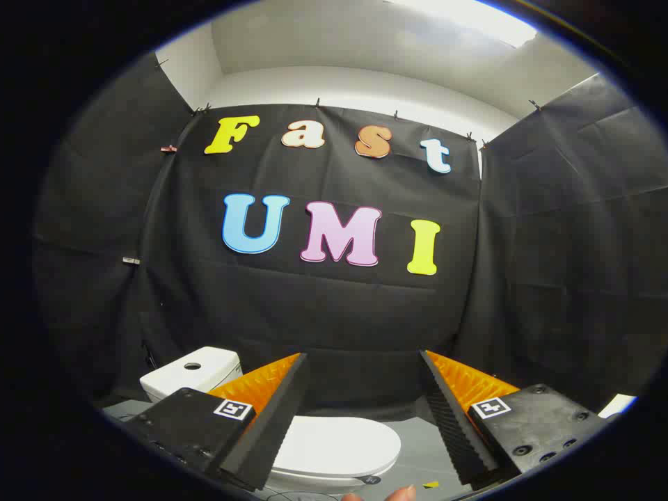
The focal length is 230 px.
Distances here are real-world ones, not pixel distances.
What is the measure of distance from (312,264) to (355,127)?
90.5 centimetres

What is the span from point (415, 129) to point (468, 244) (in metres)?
0.866

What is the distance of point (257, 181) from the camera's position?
1.028 meters

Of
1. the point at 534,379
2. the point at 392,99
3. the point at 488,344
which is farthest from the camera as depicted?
the point at 392,99

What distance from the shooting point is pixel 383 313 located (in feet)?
3.278

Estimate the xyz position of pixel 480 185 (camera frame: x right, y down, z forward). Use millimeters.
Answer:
(883, -479, 1143)

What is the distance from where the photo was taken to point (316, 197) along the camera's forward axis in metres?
1.050

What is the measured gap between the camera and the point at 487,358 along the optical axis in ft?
2.653

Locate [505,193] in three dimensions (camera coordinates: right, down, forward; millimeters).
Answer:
(903, -374, 934)

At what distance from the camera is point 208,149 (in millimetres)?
1024

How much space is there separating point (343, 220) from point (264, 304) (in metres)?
0.560

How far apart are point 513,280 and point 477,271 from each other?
0.805 feet

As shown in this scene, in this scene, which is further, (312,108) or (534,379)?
(312,108)

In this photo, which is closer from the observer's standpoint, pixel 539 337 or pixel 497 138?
pixel 539 337

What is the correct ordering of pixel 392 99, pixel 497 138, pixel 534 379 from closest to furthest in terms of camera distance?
pixel 534 379 → pixel 497 138 → pixel 392 99

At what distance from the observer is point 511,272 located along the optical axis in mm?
833

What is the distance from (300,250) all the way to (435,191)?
0.796 m

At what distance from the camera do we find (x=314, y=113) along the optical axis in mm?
1115

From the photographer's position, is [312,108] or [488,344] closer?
[488,344]

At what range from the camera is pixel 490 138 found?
1223 mm

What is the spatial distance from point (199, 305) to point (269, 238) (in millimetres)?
498

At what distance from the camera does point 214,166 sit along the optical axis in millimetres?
1014

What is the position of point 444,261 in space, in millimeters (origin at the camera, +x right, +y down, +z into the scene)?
(567, 61, 1073)
